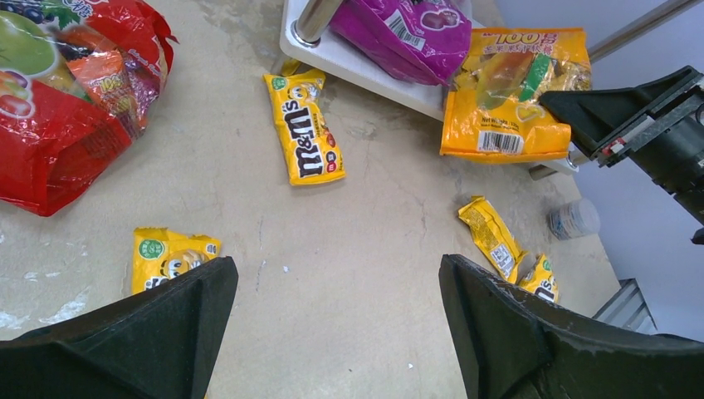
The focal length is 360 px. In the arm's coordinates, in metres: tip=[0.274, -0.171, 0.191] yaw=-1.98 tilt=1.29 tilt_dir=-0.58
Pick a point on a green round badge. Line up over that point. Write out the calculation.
Green round badge: pixel (150, 245)
Where the gripper would land: (232, 309)
Error right in the picture ~ -0.068 m
Error up in the picture ~ 0.036 m
Picture right, in the arm's axes = (cos(yaw), sin(yaw)) = (cos(-1.98), sin(-1.98)) = (-0.398, -0.917)
Picture up, in the arm's axes = (-sin(yaw), cos(yaw)) = (0.917, -0.398)
Move = error right * picture right + error up * picture up = -0.068 * (-0.398, -0.917) + 0.036 * (0.917, -0.398) = (0.060, 0.048) m
Target = tip + move = (0.274, -0.171) + (0.060, 0.048) = (0.334, -0.123) m
Length of the move = sqrt(0.060**2 + 0.048**2) = 0.077 m
Lined up before the move (within 0.02 m)? 0.077 >= 0.02, so no
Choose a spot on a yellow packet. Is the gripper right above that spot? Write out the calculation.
Yellow packet: pixel (311, 150)
Where the gripper would land: (232, 309)
Error right in the picture ~ 0.049 m
Error up in the picture ~ 0.152 m
Picture right, in the arm's axes = (cos(yaw), sin(yaw)) = (cos(-1.98), sin(-1.98)) = (-0.398, -0.917)
Picture up, in the arm's axes = (-sin(yaw), cos(yaw)) = (0.917, -0.398)
Move = error right * picture right + error up * picture up = 0.049 * (-0.398, -0.917) + 0.152 * (0.917, -0.398) = (0.120, -0.105) m
Target = tip + move = (0.274, -0.171) + (0.120, -0.105) = (0.394, -0.276) m
Length of the move = sqrt(0.120**2 + (-0.105)**2) = 0.159 m
Lined up (within 0.02 m)? 0.159 >= 0.02, so no
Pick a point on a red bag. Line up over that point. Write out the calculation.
Red bag: pixel (86, 53)
Where the gripper would land: (232, 309)
Error right in the picture ~ -0.132 m
Error up in the picture ~ 0.146 m
Picture right, in the arm's axes = (cos(yaw), sin(yaw)) = (cos(-1.98), sin(-1.98)) = (-0.398, -0.917)
Picture up, in the arm's axes = (-sin(yaw), cos(yaw)) = (0.917, -0.398)
Move = error right * picture right + error up * picture up = -0.132 * (-0.398, -0.917) + 0.146 * (0.917, -0.398) = (0.186, 0.063) m
Target = tip + move = (0.274, -0.171) + (0.186, 0.063) = (0.460, -0.108) m
Length of the move = sqrt(0.186**2 + 0.063**2) = 0.196 m
Lined up before the move (within 0.02 m)? 0.196 >= 0.02, so no
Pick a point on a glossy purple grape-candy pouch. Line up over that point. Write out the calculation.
Glossy purple grape-candy pouch: pixel (412, 33)
Where the gripper would land: (232, 309)
Error right in the picture ~ 0.104 m
Error up in the picture ~ 0.250 m
Picture right, in the arm's axes = (cos(yaw), sin(yaw)) = (cos(-1.98), sin(-1.98)) = (-0.398, -0.917)
Picture up, in the arm's axes = (-sin(yaw), cos(yaw)) = (0.917, -0.398)
Move = error right * picture right + error up * picture up = 0.104 * (-0.398, -0.917) + 0.250 * (0.917, -0.398) = (0.188, -0.195) m
Target = tip + move = (0.274, -0.171) + (0.188, -0.195) = (0.462, -0.366) m
Length of the move = sqrt(0.188**2 + (-0.195)**2) = 0.271 m
Lined up before the move (within 0.02 m)? 0.271 >= 0.02, so no
